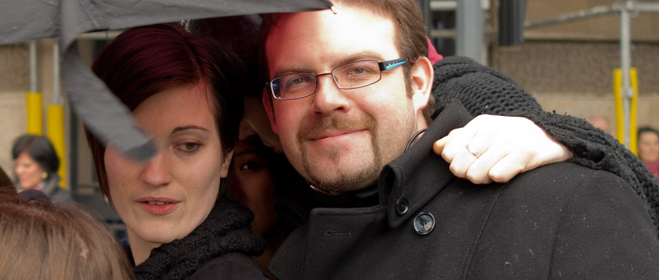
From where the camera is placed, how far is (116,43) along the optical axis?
1.74 m

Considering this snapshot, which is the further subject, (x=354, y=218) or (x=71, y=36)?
(x=354, y=218)

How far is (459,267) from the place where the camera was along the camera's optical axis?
156 centimetres

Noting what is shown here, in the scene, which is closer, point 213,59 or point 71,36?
point 71,36

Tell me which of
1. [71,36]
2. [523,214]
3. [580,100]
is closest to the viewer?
[71,36]

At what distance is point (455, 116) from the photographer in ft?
5.70

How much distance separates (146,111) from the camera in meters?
1.70

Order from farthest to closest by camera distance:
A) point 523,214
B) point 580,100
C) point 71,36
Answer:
point 580,100, point 523,214, point 71,36

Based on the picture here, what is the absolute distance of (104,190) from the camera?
185 centimetres

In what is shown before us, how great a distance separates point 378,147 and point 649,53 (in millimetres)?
7548

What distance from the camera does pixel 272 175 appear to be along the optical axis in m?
2.16

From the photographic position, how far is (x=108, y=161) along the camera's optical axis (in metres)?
1.73

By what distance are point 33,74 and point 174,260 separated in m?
5.80

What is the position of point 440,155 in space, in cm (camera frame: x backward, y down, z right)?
(-167, 3, 20)

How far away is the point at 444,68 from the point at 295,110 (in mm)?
458

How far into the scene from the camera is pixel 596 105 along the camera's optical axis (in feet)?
27.4

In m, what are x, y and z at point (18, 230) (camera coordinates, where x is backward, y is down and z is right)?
(-1.27, 0.13, -0.44)

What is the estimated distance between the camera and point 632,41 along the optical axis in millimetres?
8528

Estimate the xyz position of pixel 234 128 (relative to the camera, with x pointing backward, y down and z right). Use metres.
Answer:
(-1.85, -0.02, -0.19)

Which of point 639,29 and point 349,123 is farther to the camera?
point 639,29

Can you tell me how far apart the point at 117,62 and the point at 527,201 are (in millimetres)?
788

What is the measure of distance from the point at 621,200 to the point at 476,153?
24cm

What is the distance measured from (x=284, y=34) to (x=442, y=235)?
18.2 inches
